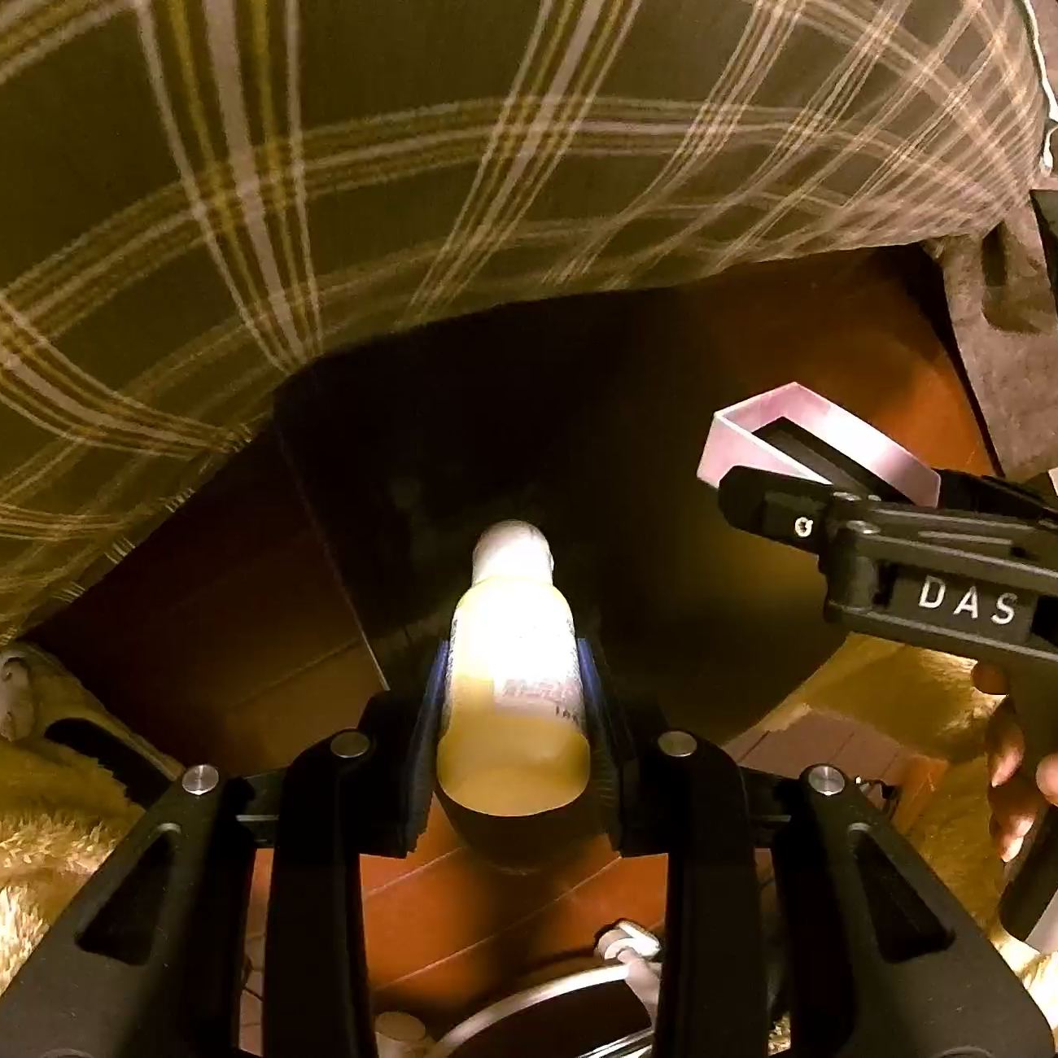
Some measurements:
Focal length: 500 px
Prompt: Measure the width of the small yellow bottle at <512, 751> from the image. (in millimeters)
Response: 27mm

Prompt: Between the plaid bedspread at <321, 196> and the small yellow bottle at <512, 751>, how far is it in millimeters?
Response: 96mm

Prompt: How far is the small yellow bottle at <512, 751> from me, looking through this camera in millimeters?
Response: 87mm

